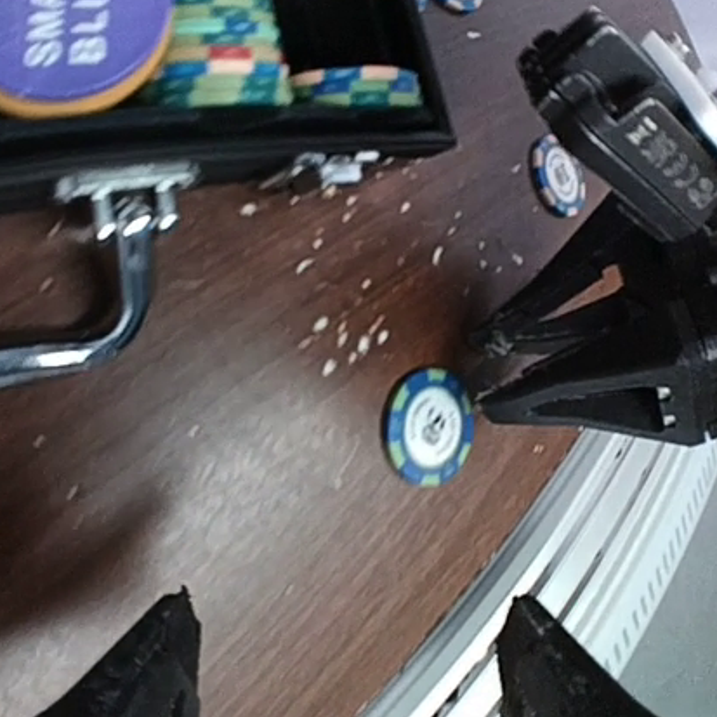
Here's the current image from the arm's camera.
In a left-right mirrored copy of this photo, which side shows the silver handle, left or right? Right
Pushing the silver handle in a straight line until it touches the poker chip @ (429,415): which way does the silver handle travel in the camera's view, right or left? Right
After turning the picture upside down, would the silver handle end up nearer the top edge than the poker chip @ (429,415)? No
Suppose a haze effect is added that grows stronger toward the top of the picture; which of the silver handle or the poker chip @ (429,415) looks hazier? The silver handle
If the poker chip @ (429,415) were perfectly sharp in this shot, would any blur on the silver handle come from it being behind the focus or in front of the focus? In front of the focus
